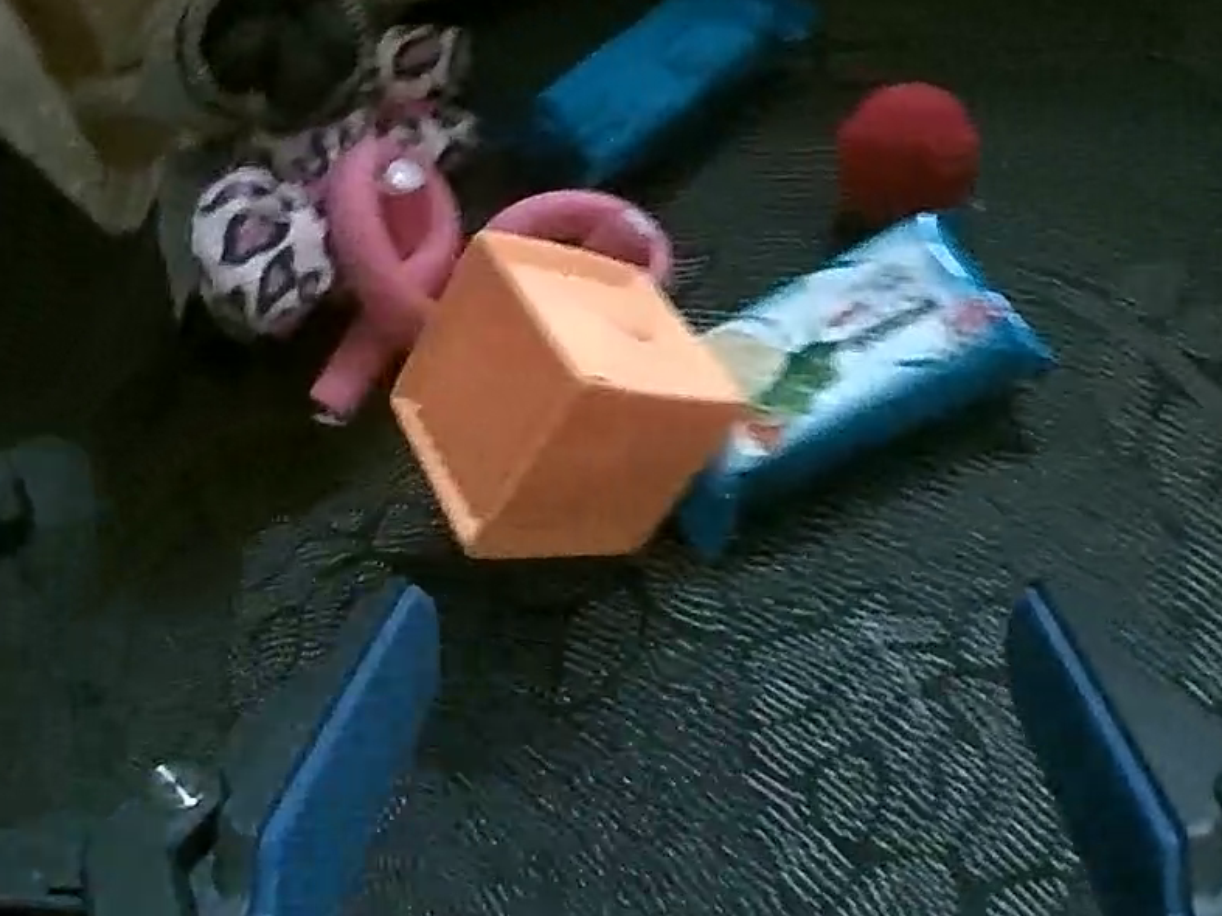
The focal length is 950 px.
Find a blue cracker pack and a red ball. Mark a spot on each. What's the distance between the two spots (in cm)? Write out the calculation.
Blue cracker pack: pixel (896, 334), depth ≈ 23.0 cm
Red ball: pixel (906, 145), depth ≈ 24.8 cm
Difference across the image ≈ 5.1 cm
Depth difference = 24.8 − 23.0 = 1.8 cm
Distance = √(difference across the image² + depth difference²) = √(5.1² + 1.8²) = 5.4 cm
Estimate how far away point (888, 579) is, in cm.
22.2
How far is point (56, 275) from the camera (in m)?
0.360
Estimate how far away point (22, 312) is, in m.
0.354
